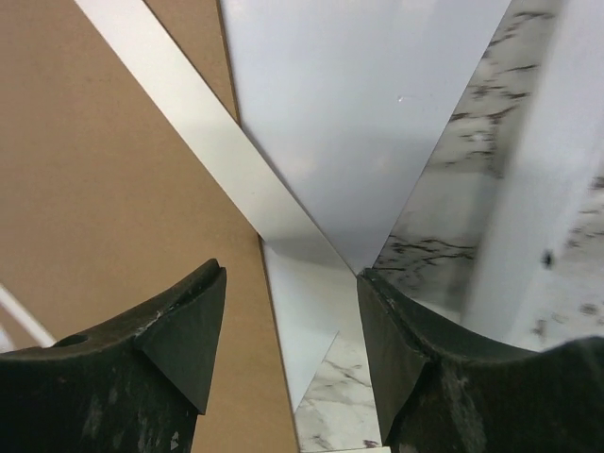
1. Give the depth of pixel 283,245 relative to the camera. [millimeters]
160mm
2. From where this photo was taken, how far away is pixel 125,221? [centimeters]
19.5cm
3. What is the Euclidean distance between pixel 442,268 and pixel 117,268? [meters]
0.183m
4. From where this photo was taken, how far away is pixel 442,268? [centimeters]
13.5cm
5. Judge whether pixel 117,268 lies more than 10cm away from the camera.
yes
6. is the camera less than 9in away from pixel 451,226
yes
